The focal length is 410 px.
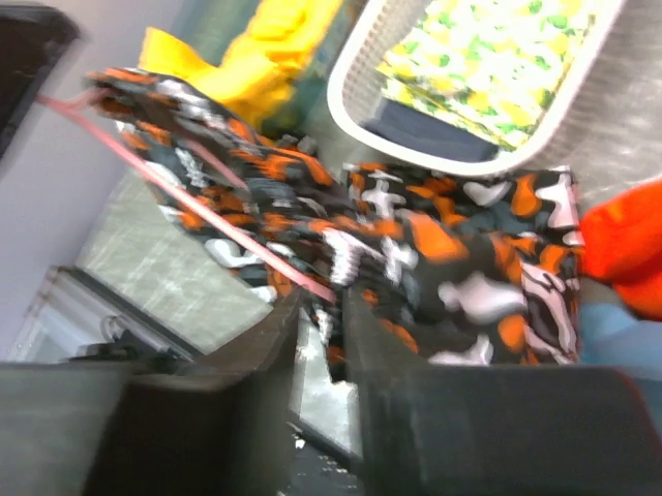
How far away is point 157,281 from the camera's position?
23.39 inches

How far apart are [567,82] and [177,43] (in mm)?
493

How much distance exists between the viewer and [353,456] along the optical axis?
63 millimetres

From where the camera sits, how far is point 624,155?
415mm

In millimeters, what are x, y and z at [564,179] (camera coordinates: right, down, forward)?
(208, -61, 371)

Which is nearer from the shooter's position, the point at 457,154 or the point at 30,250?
the point at 457,154

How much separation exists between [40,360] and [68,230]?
0.210 metres

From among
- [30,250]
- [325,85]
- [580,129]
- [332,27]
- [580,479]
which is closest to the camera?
[580,479]

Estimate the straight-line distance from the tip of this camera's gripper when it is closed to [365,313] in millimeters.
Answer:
40

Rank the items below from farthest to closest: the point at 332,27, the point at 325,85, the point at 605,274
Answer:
the point at 325,85 > the point at 332,27 > the point at 605,274

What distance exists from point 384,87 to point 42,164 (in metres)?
0.511

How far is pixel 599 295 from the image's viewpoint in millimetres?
394

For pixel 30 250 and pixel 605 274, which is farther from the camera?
pixel 30 250

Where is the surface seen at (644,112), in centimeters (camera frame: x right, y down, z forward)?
(31.8, -13.9, 41.8)

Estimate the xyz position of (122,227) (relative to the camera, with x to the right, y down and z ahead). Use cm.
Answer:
(-34.5, -2.9, 64.4)

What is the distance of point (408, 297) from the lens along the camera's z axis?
17.7 cm

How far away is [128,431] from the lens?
3.2cm

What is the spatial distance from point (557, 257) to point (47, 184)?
694 millimetres

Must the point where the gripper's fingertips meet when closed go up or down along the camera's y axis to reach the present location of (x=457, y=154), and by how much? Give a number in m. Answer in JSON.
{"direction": "up", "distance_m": 0.118}

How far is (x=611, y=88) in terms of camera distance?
0.435 meters

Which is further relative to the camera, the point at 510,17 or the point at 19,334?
the point at 19,334

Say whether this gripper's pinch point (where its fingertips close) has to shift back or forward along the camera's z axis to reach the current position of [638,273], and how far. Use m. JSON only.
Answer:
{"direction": "forward", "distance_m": 0.177}

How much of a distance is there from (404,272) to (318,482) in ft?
1.215

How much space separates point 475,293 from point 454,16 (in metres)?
0.423

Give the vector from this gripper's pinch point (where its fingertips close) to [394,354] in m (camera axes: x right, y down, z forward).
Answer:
(0.017, 0.004, -0.066)

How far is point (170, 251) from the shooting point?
1.965ft

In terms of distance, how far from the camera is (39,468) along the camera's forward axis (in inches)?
1.15
